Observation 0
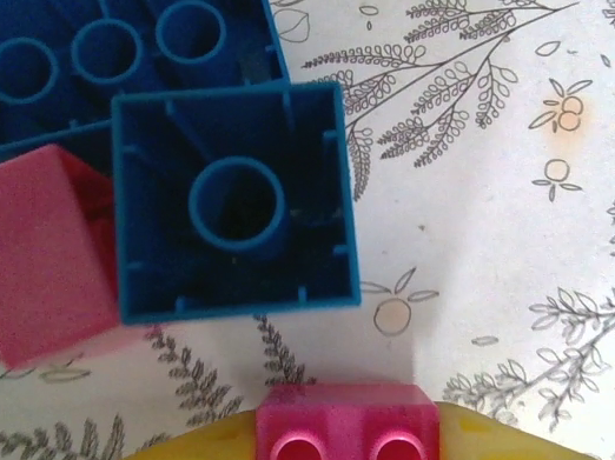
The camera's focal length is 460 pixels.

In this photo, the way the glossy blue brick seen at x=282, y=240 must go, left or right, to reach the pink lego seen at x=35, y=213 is left.
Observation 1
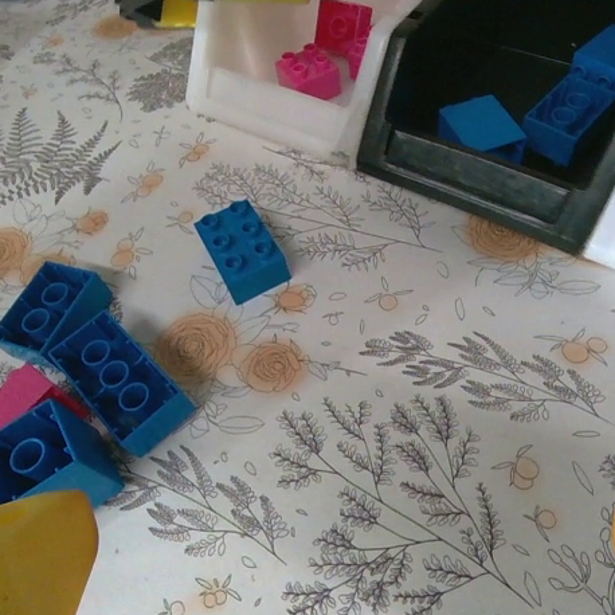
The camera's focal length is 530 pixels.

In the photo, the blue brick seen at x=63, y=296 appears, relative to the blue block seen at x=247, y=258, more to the left.
